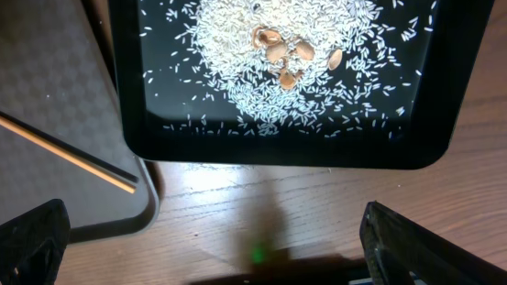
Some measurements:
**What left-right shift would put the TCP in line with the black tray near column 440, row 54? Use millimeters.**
That's 188 millimeters right.

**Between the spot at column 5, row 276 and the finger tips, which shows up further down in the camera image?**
The spot at column 5, row 276 is further down in the camera image.

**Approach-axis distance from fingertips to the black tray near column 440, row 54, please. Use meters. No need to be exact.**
Approximately 0.17 meters.

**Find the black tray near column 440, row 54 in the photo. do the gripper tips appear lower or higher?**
The gripper tips are lower in the photo.

